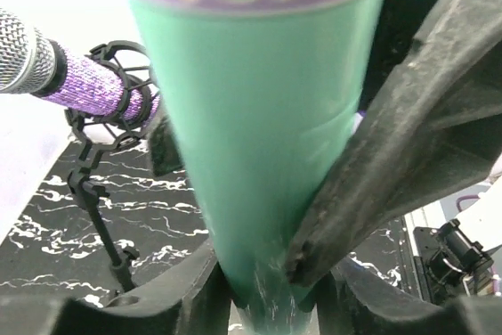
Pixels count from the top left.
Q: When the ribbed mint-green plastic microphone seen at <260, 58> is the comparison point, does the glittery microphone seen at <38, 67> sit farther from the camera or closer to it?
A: Farther.
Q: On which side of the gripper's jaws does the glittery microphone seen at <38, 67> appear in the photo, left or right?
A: Left.
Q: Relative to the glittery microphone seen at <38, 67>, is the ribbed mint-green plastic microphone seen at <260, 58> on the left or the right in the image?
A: Right.
